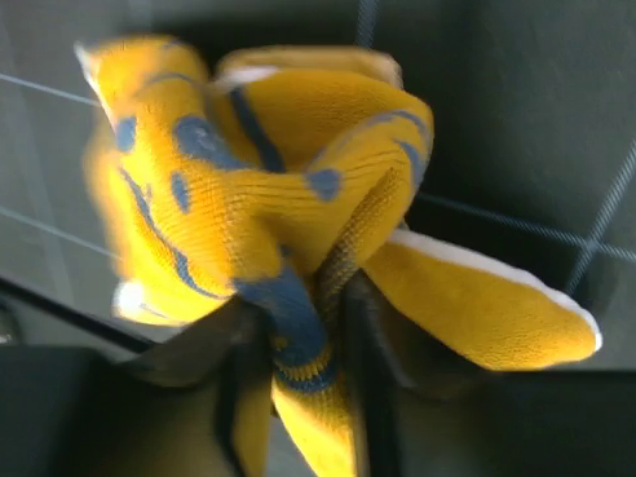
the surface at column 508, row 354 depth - 0.169 m.
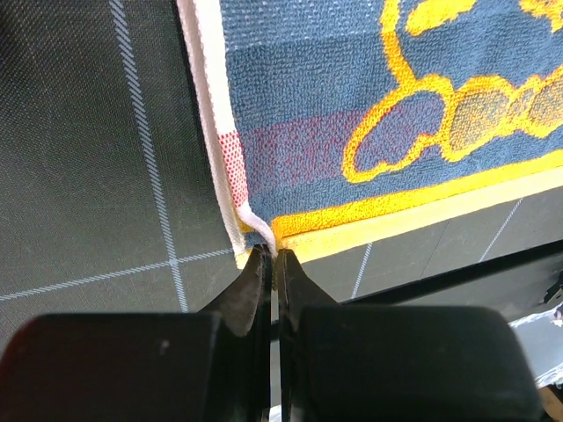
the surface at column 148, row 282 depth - 0.156 m.
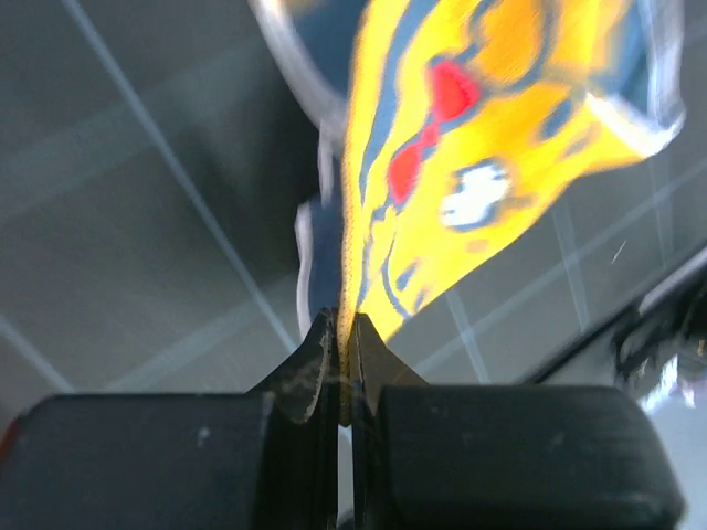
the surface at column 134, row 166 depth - 0.209 m.
